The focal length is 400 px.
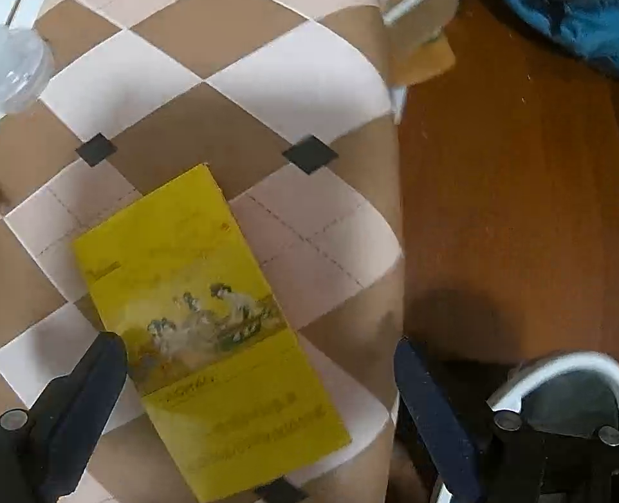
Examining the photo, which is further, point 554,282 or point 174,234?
point 554,282

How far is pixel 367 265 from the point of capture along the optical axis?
123 mm

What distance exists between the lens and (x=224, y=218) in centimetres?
11.6

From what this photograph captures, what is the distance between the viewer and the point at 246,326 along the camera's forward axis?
11.3 centimetres

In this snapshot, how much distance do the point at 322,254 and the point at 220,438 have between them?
6.5cm

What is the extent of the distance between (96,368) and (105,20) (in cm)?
13.7

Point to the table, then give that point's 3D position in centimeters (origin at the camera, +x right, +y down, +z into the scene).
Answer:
(212,8), at (-3.6, -9.5, 13.0)

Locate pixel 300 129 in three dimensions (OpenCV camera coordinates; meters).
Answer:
(-0.003, -0.040, 0.127)

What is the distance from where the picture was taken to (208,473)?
0.350ft

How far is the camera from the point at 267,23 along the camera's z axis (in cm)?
13.2

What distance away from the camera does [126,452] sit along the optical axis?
10.8 centimetres

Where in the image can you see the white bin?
[578,374]

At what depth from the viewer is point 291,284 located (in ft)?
0.394

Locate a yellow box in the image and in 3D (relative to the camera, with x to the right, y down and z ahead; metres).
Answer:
(197, 310), at (-0.032, 0.017, 0.112)

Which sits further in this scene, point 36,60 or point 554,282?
point 554,282

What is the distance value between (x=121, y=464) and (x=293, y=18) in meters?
0.172

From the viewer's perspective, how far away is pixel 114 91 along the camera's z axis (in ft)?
0.406

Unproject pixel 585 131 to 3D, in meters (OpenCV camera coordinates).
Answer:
(0.553, -0.223, 0.616)
